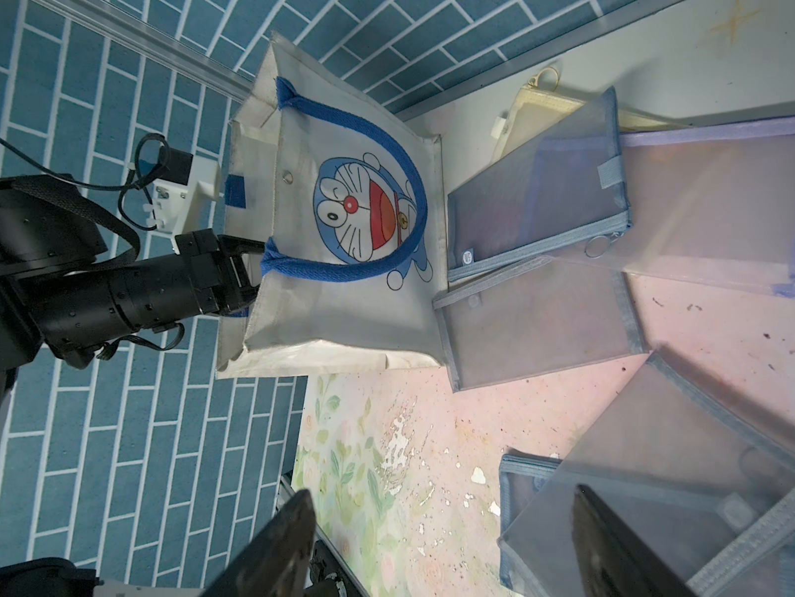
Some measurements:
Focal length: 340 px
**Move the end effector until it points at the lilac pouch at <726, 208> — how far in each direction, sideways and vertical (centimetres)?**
22.0 cm to the right and 3.8 cm up

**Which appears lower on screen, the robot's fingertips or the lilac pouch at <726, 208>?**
the robot's fingertips

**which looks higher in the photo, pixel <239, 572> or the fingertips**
the fingertips

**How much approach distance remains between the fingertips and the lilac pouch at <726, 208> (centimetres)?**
approx. 19.8 cm

